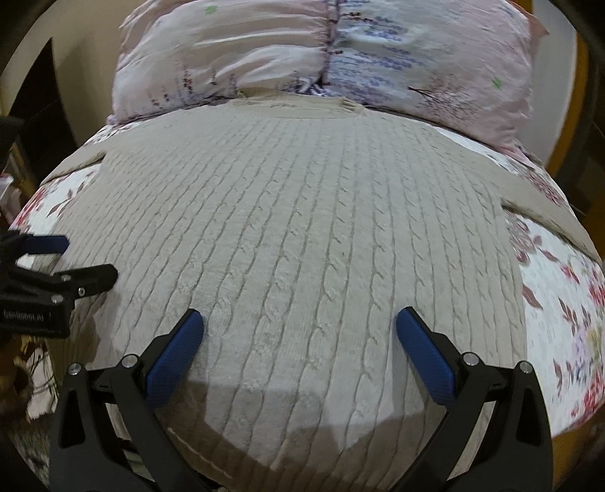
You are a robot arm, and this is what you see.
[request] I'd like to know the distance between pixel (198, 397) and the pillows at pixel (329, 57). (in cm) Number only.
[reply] 47.4
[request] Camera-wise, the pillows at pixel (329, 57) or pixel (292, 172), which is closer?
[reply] pixel (292, 172)
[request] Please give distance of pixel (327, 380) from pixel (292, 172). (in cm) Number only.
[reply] 16.4
